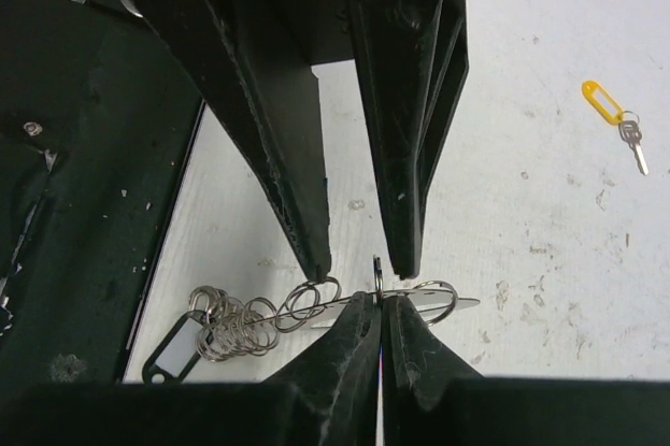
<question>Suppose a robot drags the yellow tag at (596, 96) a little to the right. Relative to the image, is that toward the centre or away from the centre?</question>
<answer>Away from the centre</answer>
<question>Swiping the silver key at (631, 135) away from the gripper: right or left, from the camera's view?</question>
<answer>Right</answer>
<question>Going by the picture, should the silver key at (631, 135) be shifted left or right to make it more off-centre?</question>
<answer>Right</answer>
